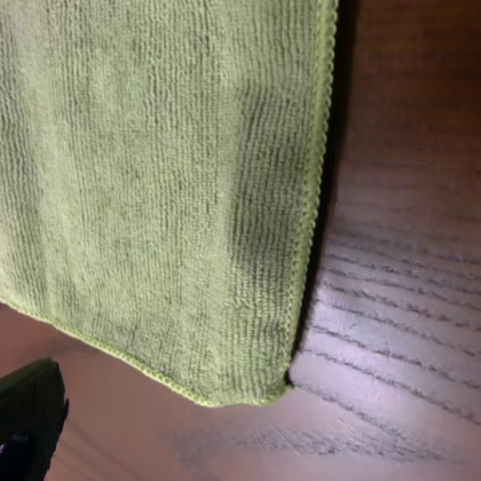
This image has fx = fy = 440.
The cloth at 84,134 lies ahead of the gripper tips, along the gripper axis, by 0.087 m.
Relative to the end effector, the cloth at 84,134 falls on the left.
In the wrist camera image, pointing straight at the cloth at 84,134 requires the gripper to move up.
